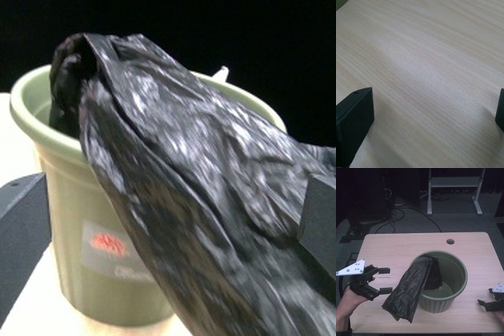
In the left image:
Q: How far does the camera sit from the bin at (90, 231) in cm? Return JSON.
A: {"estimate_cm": 21.2}
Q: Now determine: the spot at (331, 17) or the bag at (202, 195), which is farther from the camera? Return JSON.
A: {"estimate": "spot at (331, 17)"}
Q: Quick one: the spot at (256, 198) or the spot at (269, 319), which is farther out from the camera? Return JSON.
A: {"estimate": "spot at (256, 198)"}
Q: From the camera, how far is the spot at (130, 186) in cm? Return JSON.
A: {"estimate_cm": 14.8}
